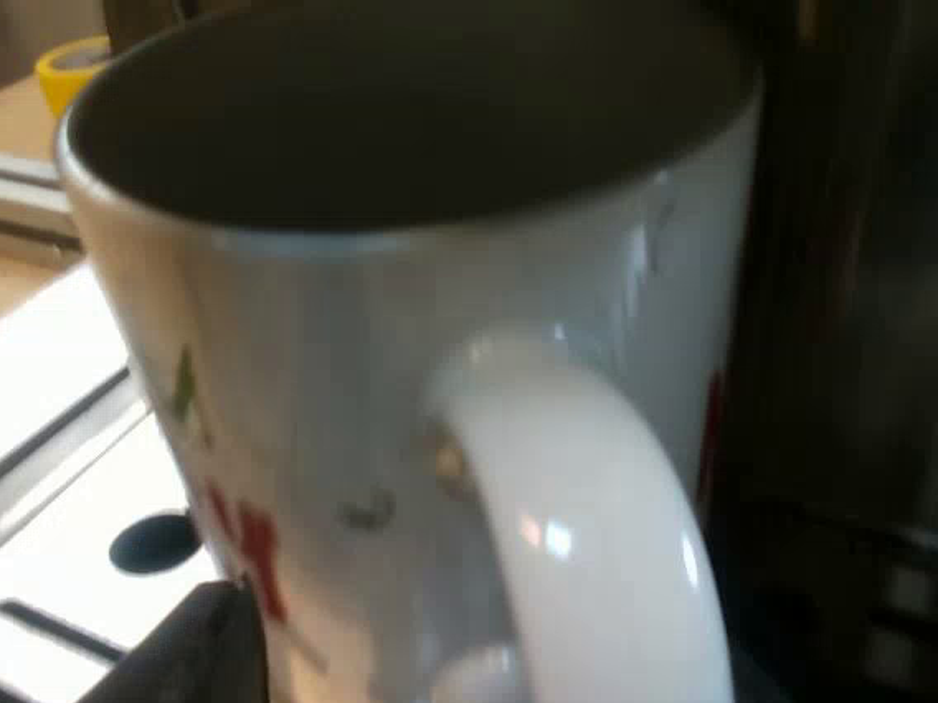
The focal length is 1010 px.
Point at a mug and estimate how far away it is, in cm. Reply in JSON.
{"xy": [407, 243], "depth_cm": 9.3}
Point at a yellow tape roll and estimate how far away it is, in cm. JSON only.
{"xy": [66, 66], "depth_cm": 53.6}
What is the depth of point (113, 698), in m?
0.093
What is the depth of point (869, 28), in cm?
13.3
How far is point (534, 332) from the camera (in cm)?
9.9
